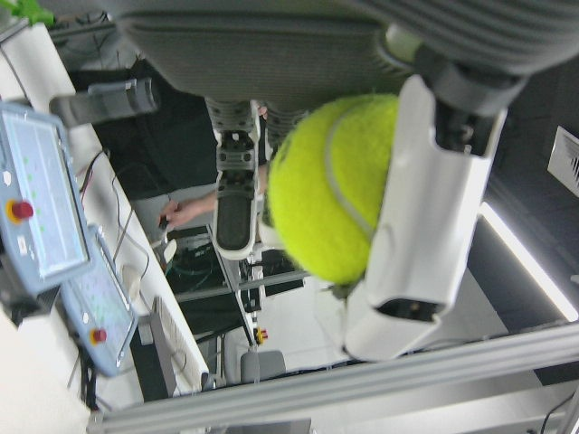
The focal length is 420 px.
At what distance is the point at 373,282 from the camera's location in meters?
0.085

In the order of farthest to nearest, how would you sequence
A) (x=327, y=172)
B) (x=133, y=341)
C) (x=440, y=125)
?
(x=133, y=341)
(x=327, y=172)
(x=440, y=125)

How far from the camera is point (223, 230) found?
202 mm

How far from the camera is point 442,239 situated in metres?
0.077

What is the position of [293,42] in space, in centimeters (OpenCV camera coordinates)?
(0.1, -3.4, 8.1)

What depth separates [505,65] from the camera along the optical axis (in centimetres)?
6.0

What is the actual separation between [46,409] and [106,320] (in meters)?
0.189

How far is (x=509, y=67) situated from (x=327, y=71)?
0.039 metres

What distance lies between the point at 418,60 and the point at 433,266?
1.47 inches

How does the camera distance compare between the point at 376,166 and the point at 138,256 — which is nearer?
the point at 376,166

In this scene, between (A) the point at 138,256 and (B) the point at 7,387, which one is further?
(A) the point at 138,256

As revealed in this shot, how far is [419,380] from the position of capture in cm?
65.3

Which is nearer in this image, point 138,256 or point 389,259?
point 389,259

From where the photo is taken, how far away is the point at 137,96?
2.842ft

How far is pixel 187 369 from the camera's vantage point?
4.284ft

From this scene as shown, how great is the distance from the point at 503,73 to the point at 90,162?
3.381 ft

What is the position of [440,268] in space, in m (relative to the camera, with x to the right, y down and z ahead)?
(0.028, 0.010, 0.080)

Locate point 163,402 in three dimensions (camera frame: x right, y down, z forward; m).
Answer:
(-0.223, 0.327, 0.729)

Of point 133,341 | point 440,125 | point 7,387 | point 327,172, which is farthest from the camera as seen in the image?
point 133,341

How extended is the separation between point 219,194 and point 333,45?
127 millimetres

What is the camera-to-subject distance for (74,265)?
0.652 meters

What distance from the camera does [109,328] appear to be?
2.626ft

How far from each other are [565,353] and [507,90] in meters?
0.720
